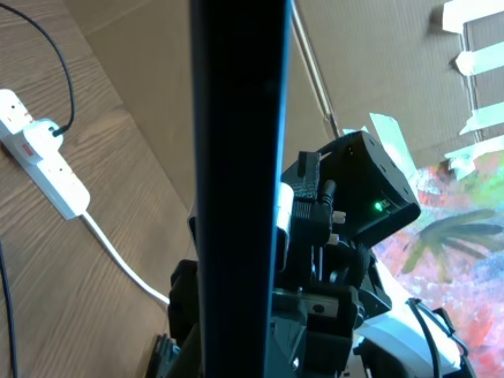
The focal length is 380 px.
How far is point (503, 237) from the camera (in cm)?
102.3
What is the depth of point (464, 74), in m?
0.815
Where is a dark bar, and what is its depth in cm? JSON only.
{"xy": [239, 28], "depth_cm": 4.2}
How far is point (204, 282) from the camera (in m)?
0.057
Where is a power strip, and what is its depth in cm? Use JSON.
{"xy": [23, 133], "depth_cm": 49.5}
